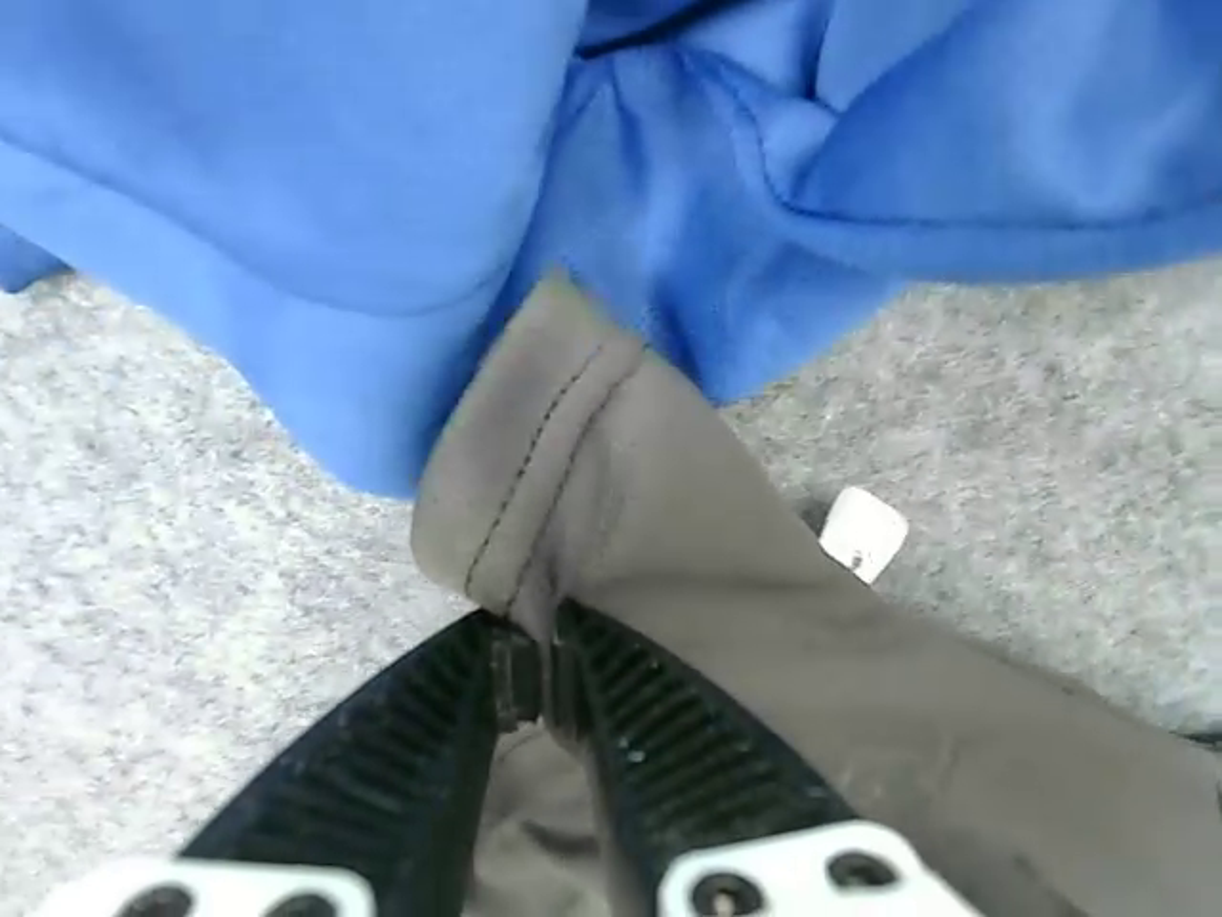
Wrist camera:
- the small white tag grasp width: 0.016 m
